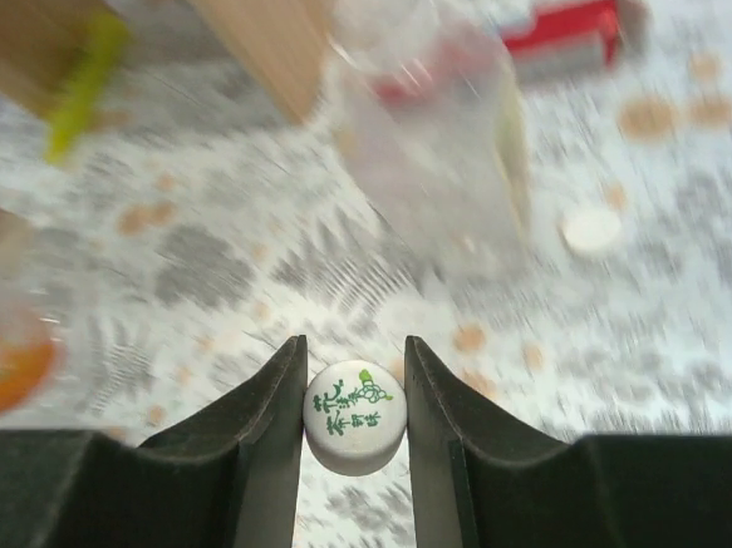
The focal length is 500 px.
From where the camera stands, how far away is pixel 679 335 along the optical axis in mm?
309

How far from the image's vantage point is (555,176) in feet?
1.236

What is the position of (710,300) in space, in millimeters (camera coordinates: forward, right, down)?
(310, 218, 17)

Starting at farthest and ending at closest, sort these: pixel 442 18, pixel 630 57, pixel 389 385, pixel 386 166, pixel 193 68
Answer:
pixel 193 68, pixel 630 57, pixel 386 166, pixel 442 18, pixel 389 385

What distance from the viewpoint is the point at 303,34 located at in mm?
466

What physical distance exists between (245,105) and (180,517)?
0.533m

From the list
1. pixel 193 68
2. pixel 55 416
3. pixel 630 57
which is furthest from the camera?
pixel 193 68

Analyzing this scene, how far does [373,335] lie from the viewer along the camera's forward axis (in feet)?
1.264

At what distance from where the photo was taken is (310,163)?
469mm

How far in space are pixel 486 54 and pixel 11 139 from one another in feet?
2.400

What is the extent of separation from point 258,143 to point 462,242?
282 mm

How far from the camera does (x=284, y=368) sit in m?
0.112

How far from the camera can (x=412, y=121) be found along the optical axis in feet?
0.695

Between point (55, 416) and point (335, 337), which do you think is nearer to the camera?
point (335, 337)

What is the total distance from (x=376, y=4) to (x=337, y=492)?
0.309m

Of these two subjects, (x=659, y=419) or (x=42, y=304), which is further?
(x=42, y=304)

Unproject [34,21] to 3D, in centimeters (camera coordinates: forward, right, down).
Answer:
(60.1, -40.6, -30.9)

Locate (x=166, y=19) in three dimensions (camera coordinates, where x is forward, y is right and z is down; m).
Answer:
(0.647, -0.262, -0.335)

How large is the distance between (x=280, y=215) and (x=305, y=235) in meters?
0.038

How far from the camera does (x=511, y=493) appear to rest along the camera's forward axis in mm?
48

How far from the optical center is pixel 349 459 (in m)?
0.120

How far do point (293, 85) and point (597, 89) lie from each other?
26.1 centimetres

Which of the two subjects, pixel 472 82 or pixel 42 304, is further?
pixel 42 304
